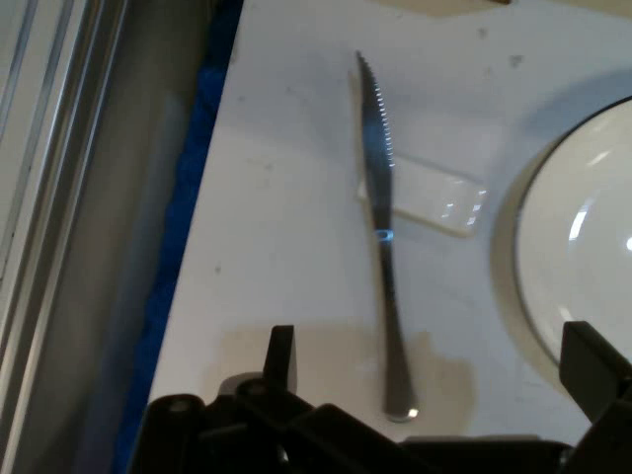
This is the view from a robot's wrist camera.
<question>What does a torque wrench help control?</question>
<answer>How tightly a fastener is turned</answer>
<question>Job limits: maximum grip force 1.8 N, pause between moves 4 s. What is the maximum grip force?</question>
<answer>1.8 N</answer>
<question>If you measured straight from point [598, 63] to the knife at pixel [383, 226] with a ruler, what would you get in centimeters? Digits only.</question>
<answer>15.9</answer>
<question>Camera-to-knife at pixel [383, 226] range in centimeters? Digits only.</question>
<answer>36.6</answer>
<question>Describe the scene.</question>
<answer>A metal knife with a serrated edge lies on a white surface, next to a small clear or whitish rectangular piece. A white dish with a dark rim is partly visible on the right, and black gripper parts show along the bottom. A blue strip and metal rails run along the left side.</answer>
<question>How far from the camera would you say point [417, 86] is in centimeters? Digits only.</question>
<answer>37.9</answer>
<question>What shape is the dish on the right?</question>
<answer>The dish is round, with part of it cut off by the photo's edge.</answer>
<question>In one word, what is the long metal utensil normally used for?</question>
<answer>Cutting</answer>
